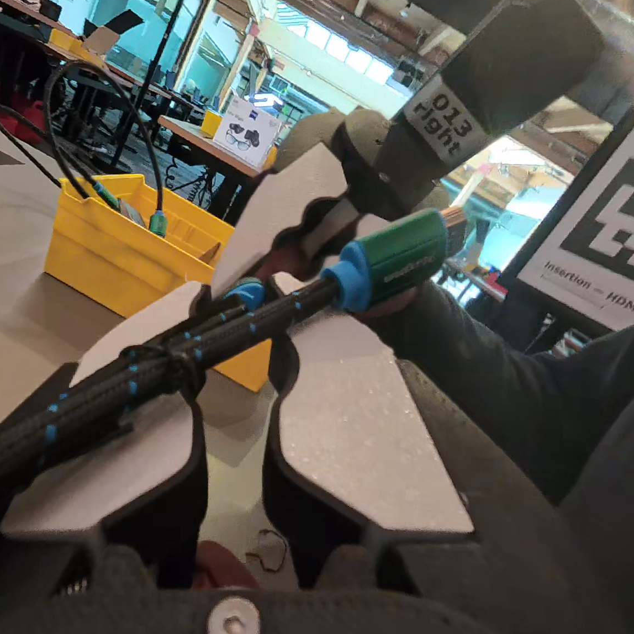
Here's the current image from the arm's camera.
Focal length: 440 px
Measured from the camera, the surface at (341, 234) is 21.3 centimetres away.
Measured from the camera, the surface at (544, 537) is 6.8 centimetres away.
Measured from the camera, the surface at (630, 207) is 72.8 centimetres away.
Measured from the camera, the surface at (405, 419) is 8.3 centimetres away.
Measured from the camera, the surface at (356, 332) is 10.5 centimetres away.
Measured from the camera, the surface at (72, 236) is 41.1 centimetres away.
